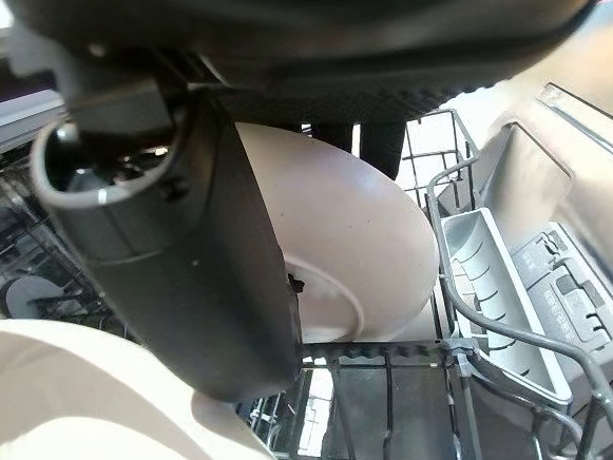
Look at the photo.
What's the camera's distance to the spot at (353, 214)? Report lengths in cm. 11.9
how far away is the spot at (222, 278) from the spot at (416, 224)
Report lengths in cm. 8.9
As seen in the photo, which lies farther from the camera: the spot at (222, 278) or the spot at (416, 224)? spot at (416, 224)
